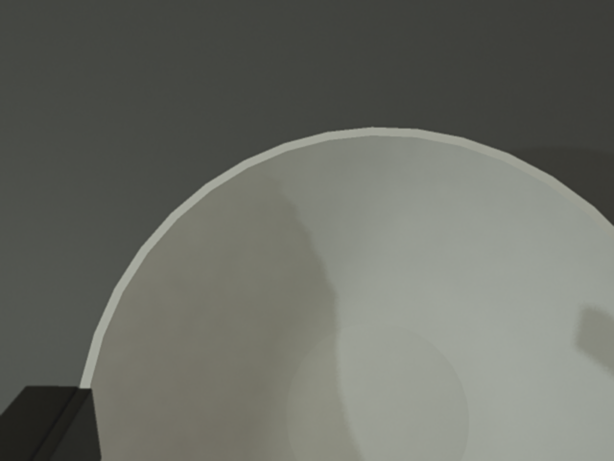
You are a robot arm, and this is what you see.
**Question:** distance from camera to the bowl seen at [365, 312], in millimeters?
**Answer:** 214

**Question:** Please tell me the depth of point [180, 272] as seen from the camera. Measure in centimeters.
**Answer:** 18.6

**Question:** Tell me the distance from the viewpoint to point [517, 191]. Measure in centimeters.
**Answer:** 17.2

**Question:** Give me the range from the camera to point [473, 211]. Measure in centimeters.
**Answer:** 18.9

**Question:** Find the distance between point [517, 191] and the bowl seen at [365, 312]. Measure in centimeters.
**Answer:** 7.4

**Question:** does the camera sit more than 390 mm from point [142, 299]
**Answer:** No.

